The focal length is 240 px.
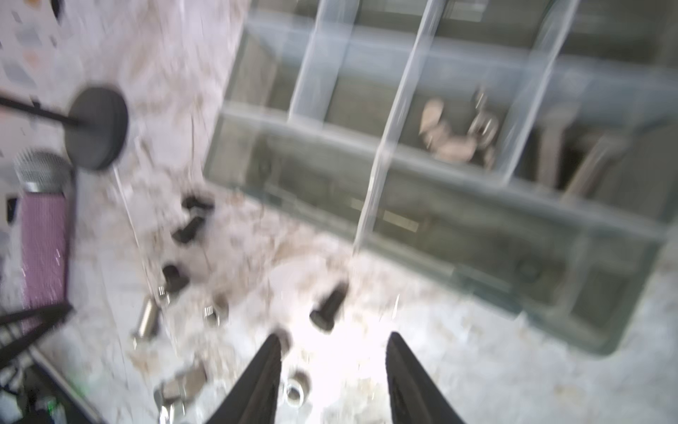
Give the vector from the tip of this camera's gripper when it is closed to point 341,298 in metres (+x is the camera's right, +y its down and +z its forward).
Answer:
(0.006, 0.021, 0.114)

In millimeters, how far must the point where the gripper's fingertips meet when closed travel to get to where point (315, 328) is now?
142

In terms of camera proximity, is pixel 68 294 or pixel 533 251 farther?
pixel 68 294

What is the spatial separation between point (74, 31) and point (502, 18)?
1.871 feet

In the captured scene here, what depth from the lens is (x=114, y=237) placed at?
32.0 cm

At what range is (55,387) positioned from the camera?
34.4cm

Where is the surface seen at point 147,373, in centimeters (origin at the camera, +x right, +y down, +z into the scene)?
(-23.1, 18.8, 29.4)

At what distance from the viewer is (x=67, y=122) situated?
300mm

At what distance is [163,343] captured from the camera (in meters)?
0.286

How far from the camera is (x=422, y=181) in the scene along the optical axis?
196mm

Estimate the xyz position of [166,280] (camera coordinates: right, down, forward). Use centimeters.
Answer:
(-18.7, 7.3, 26.6)

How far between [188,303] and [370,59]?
0.993ft

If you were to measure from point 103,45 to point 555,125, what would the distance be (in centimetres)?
53.5

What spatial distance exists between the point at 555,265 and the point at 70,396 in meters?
0.597

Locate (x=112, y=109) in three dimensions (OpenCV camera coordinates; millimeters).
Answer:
(-288, -123, 308)

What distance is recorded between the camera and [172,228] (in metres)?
0.287

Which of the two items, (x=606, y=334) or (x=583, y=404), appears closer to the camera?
(x=606, y=334)

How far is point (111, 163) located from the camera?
320mm

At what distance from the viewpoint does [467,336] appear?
18.5 cm

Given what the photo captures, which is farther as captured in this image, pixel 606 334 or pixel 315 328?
pixel 315 328

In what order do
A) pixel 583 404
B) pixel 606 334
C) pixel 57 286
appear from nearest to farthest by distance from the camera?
1. pixel 606 334
2. pixel 583 404
3. pixel 57 286

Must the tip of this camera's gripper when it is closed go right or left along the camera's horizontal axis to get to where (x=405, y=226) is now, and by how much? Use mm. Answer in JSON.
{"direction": "right", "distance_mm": 60}

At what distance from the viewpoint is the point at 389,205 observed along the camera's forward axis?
0.670 ft

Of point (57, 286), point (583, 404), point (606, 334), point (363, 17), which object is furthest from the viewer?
point (57, 286)

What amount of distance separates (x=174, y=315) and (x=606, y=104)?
16.30 inches

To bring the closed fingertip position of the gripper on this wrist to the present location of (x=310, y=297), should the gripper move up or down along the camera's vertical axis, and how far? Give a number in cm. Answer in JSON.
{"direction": "down", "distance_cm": 2.7}

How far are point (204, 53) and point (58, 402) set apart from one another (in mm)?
488
